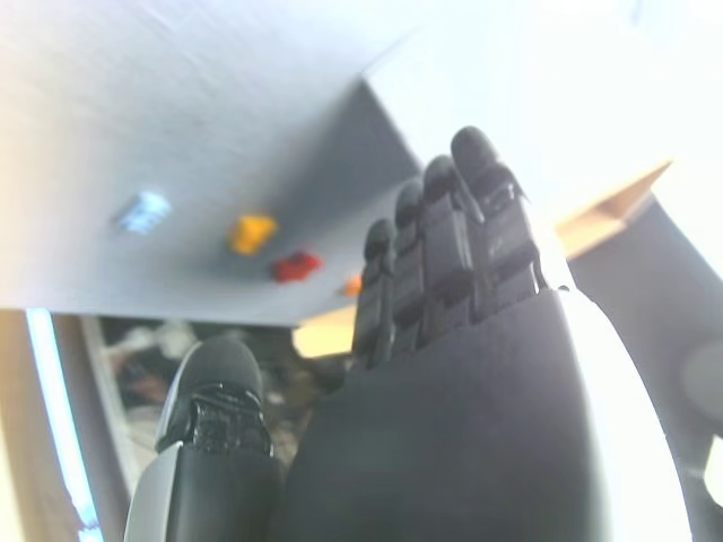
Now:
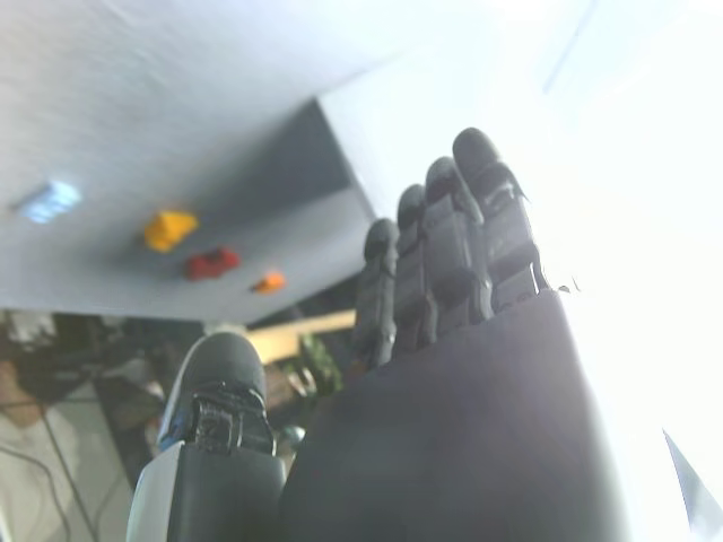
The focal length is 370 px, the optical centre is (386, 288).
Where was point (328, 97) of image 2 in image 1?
[374, 74]
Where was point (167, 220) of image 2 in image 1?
[248, 224]
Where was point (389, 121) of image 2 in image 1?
[438, 84]
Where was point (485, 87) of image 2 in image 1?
[544, 25]
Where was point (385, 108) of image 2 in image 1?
[434, 72]
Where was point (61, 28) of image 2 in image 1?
[119, 44]
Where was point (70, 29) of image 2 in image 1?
[127, 44]
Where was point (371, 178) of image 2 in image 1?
[423, 147]
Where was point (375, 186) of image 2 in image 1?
[428, 154]
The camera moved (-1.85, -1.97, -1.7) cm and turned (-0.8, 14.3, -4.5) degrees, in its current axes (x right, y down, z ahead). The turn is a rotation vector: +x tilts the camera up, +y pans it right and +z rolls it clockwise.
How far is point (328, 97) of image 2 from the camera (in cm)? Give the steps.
In image 1: (374, 74)
Lens distortion: small
Without the rotation = (374, 74) rotated by (0.8, -14.3, 4.5) degrees = (297, 55)
Disparity in y = 55 - 97 = -42 px
Pixels from centre = 55 - 288 = -233 px
Depth = (focal length * move down - pixels from centre * move ahead) / disparity = (370 * (-1.97) - (-233) * (-1.7)) / (-42) = (-728.9 - 396.1) / (-42) = -1125 / (-42) = 26.8 cm
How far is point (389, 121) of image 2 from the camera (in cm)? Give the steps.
In image 1: (438, 84)
Lens distortion: small
Without the rotation = (438, 84) rotated by (0.8, -14.3, 4.5) degrees = (361, 80)
Disparity in y = 80 - 121 = -41 px
Pixels from centre = 80 - 288 = -208 px
Depth = (focal length * move down - pixels from centre * move ahead) / disparity = (370 * (-1.97) - (-208) * (-1.7)) / (-41) = (-728.9 - 353.6) / (-41) = -1082.5 / (-41) = 26.4 cm
